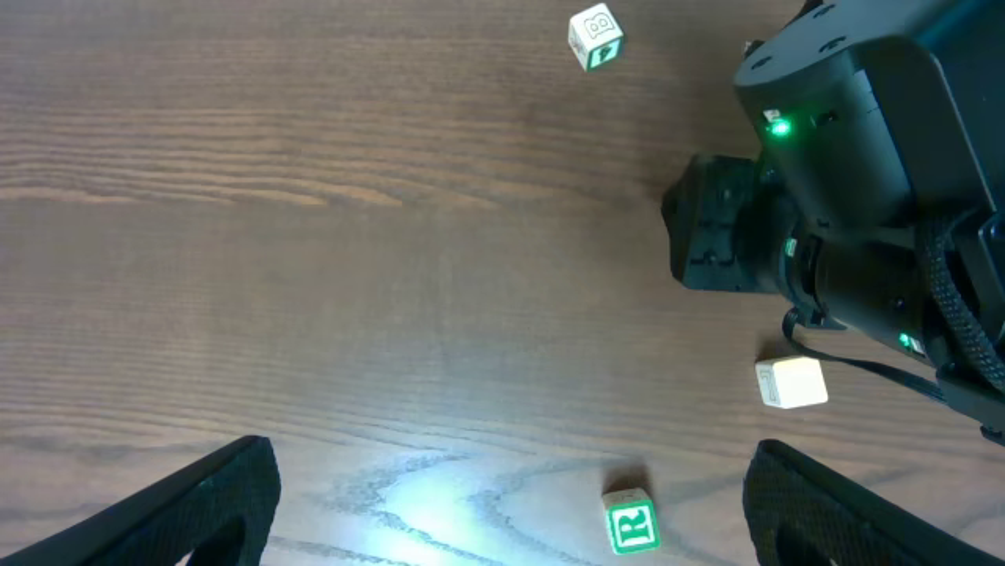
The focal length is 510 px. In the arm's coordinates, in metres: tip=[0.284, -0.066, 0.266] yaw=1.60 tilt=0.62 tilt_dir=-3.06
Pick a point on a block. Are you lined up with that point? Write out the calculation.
Block: pixel (790, 376)
Spot straight below the gripper: (520, 394)
Gap right in the picture ≈ 0.174 m
Gap up in the picture ≈ 0.014 m
Picture right, in the arm's axes = (cos(yaw), sin(yaw)) = (cos(1.60), sin(1.60)) = (-0.029, 1.000)
Picture up, in the arm's axes = (-sin(yaw), cos(yaw)) = (-1.000, -0.029)
Move = gap right × picture right + gap up × picture up = 0.174 × (-0.029, 1.000) + 0.014 × (-1.000, -0.029) = (-0.019, 0.174) m
New position = tip + move = (0.284, -0.066) + (-0.019, 0.174) = (0.265, 0.108) m
Length of the move = √((-0.019)² + 0.174²) = 0.175 m
Lined up (within 0.02 m)? 0.175 ≥ 0.02, so no
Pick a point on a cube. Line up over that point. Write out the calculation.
Cube: pixel (594, 30)
Spot straight below the gripper: (520, 394)
Gap right in the picture ≈ 0.054 m
Gap up in the picture ≈ 0.262 m
Picture right, in the arm's axes = (cos(yaw), sin(yaw)) = (cos(1.60), sin(1.60)) = (-0.029, 1.000)
Picture up, in the arm's axes = (-sin(yaw), cos(yaw)) = (-1.000, -0.029)
Move = gap right × picture right + gap up × picture up = 0.054 × (-0.029, 1.000) + 0.262 × (-1.000, -0.029) = (-0.264, 0.046) m
New position = tip + move = (0.284, -0.066) + (-0.264, 0.046) = (0.020, -0.020) m
Length of the move = √((-0.264)² + 0.046²) = 0.268 m
Lined up before the move (within 0.02 m)? 0.268 ≥ 0.02, so no
